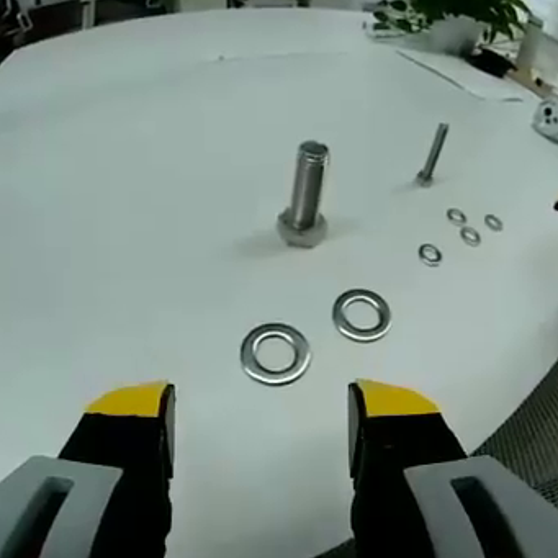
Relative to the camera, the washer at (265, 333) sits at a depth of 0.187 m.
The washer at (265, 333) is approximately 0.037 m in width.
